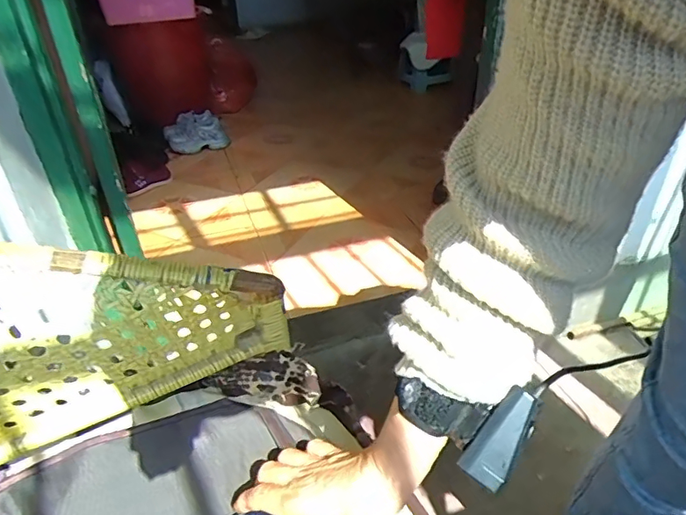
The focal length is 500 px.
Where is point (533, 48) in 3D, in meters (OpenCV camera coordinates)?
(0.084, -0.092, 0.222)

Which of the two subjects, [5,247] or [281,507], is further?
[5,247]

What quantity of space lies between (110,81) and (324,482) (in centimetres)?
272.8

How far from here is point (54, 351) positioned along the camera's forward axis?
440mm

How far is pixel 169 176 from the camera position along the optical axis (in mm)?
2201

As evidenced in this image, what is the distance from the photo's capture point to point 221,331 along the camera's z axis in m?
0.512

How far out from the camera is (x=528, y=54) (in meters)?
0.227

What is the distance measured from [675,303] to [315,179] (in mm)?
1668

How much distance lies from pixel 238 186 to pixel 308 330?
981 mm

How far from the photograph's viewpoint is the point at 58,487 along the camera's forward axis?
45.0 centimetres

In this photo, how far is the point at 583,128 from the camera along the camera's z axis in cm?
23.1

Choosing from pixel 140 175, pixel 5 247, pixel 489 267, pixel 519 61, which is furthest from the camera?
pixel 140 175

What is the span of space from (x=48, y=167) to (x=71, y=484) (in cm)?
53.1

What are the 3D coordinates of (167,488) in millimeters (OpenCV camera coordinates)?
(-164, 215, 469)

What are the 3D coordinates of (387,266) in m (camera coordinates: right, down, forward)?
(0.137, 0.028, 1.541)

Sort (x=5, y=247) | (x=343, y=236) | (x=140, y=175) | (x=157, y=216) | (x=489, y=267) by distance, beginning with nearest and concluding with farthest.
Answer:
1. (x=489, y=267)
2. (x=5, y=247)
3. (x=343, y=236)
4. (x=157, y=216)
5. (x=140, y=175)

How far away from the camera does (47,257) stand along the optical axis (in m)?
0.451

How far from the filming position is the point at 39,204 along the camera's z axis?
758mm

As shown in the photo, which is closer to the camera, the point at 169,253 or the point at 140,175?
the point at 169,253

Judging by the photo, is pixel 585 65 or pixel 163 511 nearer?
pixel 585 65

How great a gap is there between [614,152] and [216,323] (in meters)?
0.388

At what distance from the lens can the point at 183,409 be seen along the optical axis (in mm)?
543

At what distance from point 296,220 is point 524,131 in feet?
4.999
